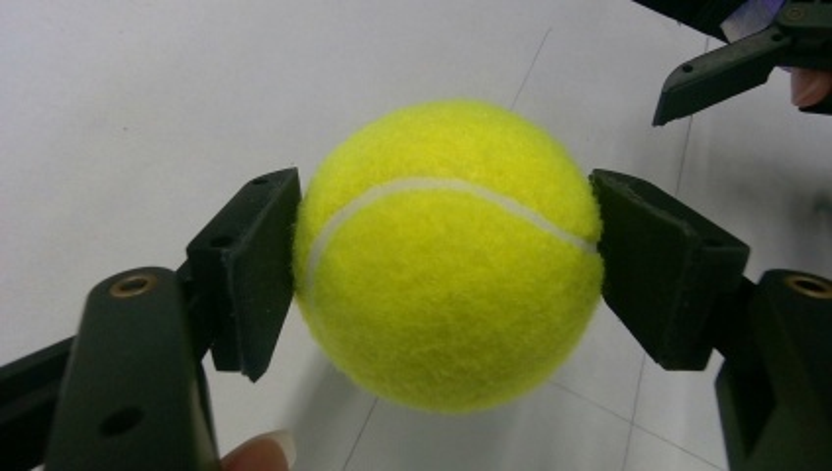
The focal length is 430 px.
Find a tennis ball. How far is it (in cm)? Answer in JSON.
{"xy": [448, 267], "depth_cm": 8.1}
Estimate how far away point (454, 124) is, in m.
0.09
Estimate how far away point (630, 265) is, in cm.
9.2
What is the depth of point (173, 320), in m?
0.07
